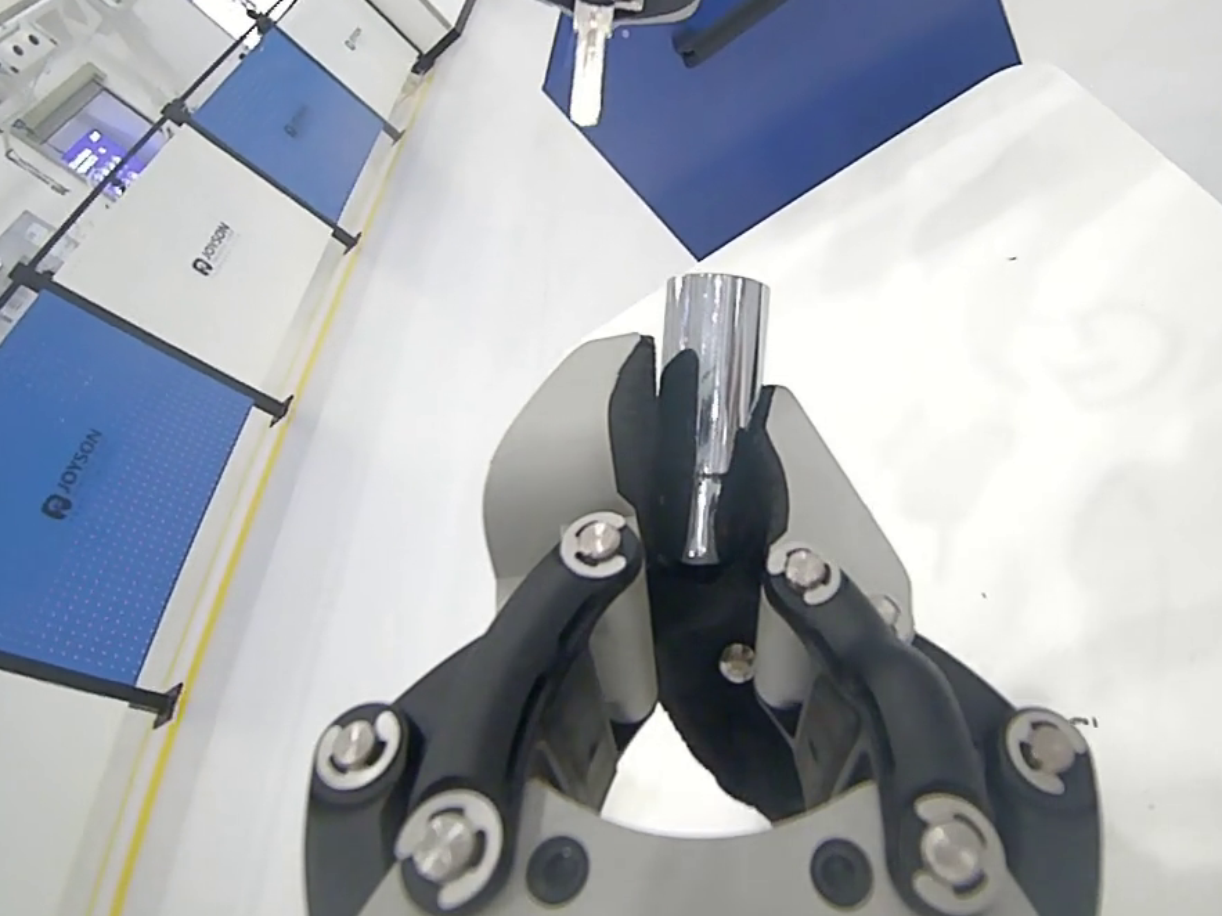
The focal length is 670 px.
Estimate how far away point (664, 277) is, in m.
1.874
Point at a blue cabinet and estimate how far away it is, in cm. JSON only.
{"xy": [829, 11], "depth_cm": 60.3}
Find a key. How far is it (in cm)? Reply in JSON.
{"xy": [587, 65], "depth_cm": 17.6}
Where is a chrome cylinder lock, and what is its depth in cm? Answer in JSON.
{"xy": [717, 390], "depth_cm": 11.6}
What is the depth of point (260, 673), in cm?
206.7
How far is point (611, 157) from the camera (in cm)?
70.6
